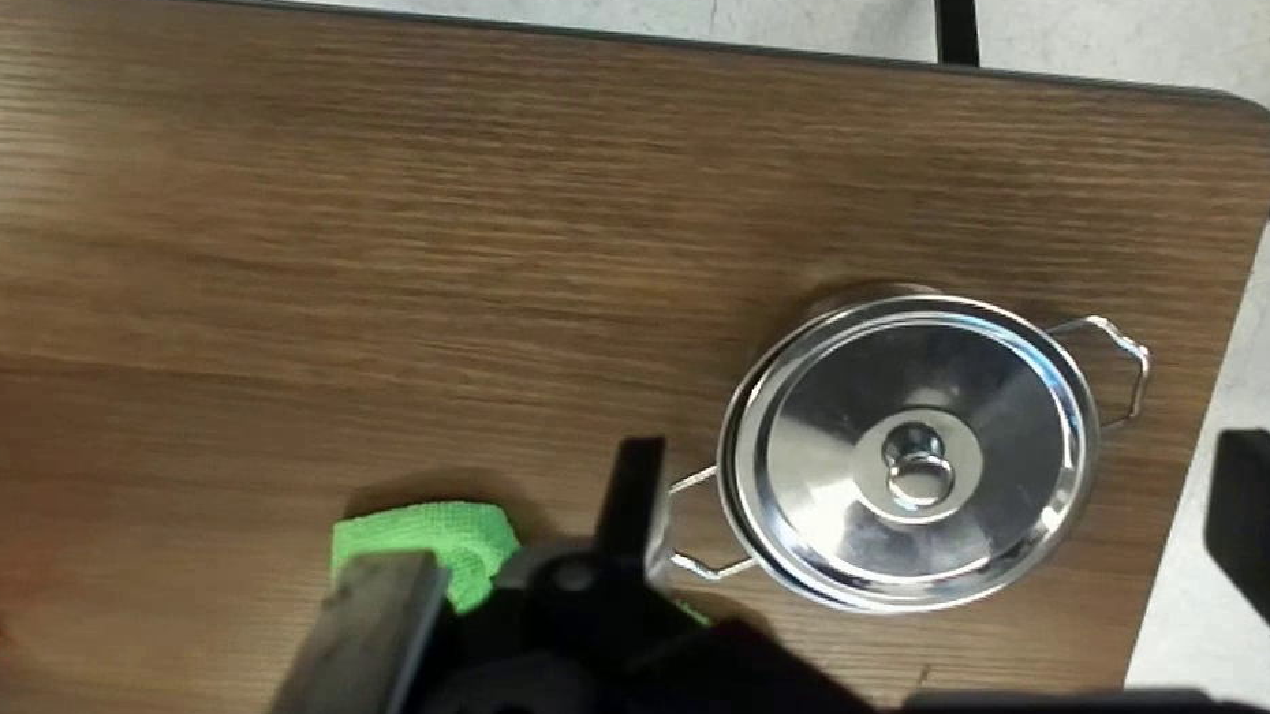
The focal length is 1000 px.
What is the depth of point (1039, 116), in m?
0.267
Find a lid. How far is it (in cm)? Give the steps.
Pixel: (904, 441)
Edges: (720, 452), (1093, 452)
Span in the image = 1093 - 720 = 373 px
Actual span ~ 10.9 cm
Depth = focal length * actual span / span in the image = 1000 * 10.9 / 373 = 29.2 cm
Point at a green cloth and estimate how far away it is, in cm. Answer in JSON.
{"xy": [407, 527], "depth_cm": 30.8}
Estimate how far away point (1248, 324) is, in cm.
105.0
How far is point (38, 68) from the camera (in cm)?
26.5
